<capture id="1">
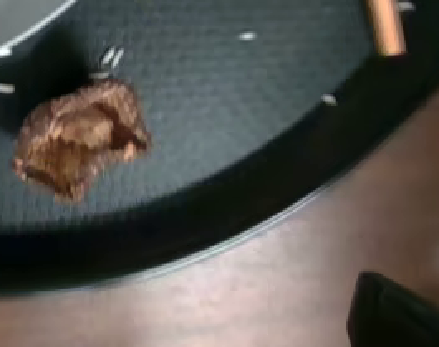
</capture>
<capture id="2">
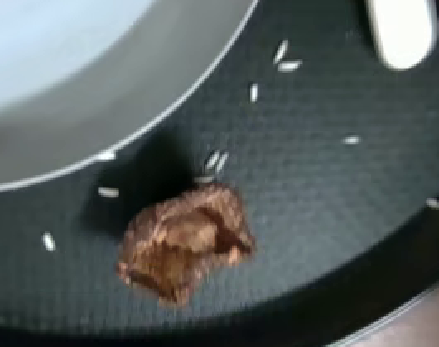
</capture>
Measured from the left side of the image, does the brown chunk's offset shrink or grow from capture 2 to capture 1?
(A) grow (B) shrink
B
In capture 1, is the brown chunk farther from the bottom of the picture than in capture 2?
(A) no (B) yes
B
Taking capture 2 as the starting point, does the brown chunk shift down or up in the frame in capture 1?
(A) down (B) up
B
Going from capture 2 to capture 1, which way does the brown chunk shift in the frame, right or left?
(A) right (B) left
B
